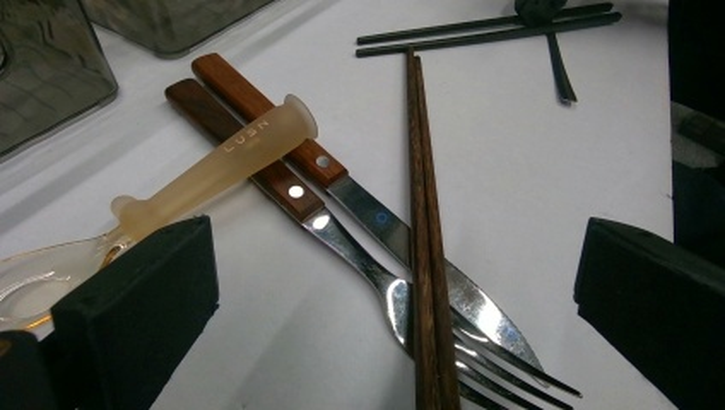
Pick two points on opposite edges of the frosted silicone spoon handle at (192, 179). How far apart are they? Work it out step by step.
Real size ≈ 7.8 cm
Endpoints: (119, 223), (308, 112)
Size in pixels = √((308 - 119)² + (223 - 112)²) = 219 px
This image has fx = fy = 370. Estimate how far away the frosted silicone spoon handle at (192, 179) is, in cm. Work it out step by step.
Depth = focal length · real size / size in pixels = 370 · 7.8 / 219 = 13.2 cm
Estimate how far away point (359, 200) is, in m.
0.154
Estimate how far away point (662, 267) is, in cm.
6.3
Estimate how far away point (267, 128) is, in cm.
14.2
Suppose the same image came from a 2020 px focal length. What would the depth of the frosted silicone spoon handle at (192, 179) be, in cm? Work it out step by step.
Depth = focal length · real size / size in pixels = 2020 · 7.8 / 219 = 71.9 cm
